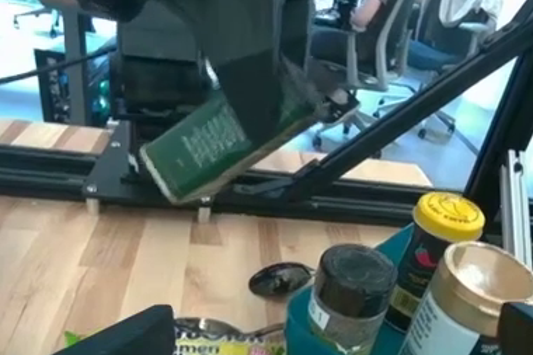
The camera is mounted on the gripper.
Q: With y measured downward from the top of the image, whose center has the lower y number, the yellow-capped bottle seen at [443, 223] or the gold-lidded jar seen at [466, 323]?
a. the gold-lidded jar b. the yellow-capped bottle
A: b
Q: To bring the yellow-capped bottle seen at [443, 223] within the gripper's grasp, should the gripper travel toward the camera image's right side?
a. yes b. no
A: a
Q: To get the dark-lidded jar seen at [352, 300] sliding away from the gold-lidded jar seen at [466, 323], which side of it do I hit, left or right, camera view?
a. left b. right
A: b
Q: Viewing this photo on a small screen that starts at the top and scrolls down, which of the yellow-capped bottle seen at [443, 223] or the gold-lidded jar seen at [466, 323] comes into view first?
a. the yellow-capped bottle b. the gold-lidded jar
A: a
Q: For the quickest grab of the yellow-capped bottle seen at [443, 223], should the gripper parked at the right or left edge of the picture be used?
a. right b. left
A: a
